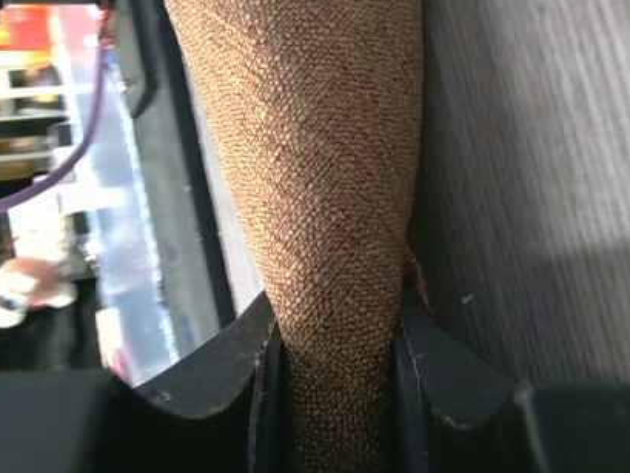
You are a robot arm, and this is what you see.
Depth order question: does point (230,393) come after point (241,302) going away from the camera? no
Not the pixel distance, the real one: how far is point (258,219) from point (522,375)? 5.9 centimeters
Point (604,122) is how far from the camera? 8.8 centimeters
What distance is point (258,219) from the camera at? 10.5 centimeters
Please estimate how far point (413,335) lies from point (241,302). 18.4 centimeters
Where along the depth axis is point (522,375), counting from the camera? 11.5 centimeters
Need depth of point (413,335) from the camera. 10.0 centimeters
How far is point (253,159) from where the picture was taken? 10.4 centimeters
